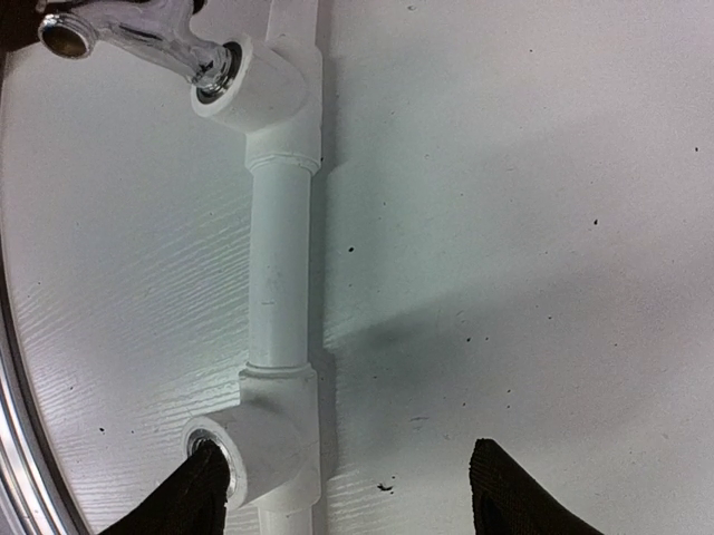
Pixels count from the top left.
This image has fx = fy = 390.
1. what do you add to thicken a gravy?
Flour or cornstarch.
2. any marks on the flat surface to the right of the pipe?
Yes, it's scattered with small dark specks.
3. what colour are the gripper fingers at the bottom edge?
The gripper fingers are black.
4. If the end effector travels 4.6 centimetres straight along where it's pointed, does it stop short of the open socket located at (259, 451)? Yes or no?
no
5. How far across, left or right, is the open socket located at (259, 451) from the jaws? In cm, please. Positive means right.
-3.4
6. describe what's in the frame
A white pipe with two tee fittings runs along a pale surface, with a metal tap or valve in the upper fitting and two gripper fingers at the bottom edge.
